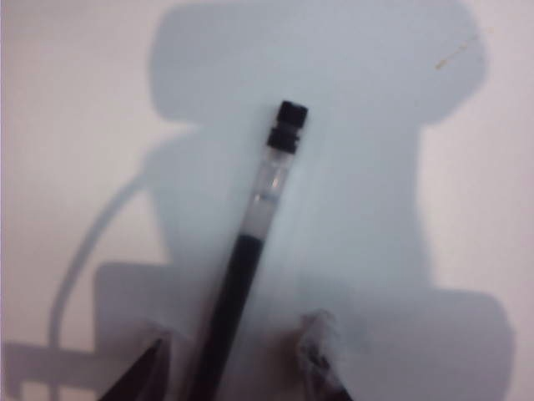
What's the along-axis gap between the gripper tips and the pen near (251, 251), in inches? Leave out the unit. 0.7
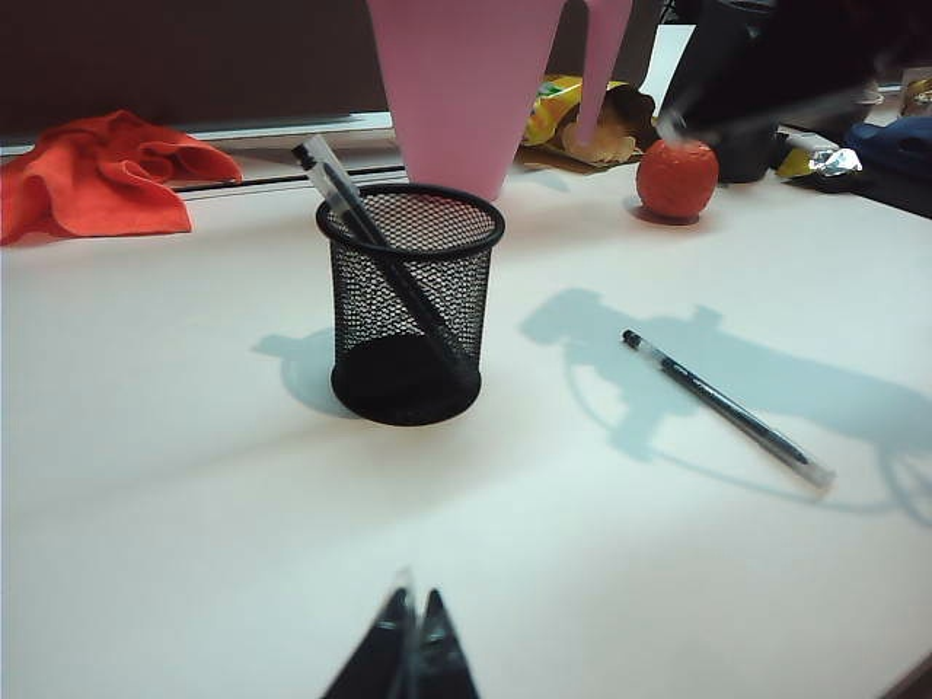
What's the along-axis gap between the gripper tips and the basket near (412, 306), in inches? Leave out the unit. 8.4
